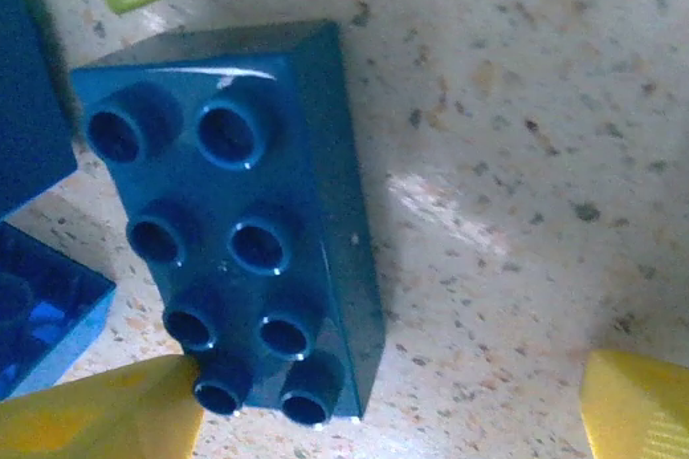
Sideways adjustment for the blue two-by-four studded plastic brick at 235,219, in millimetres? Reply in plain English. For the blue two-by-four studded plastic brick at 235,219: 22 mm to the left.
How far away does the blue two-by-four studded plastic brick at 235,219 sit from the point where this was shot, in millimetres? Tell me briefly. 72 mm.
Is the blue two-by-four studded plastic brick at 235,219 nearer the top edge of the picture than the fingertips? Yes.
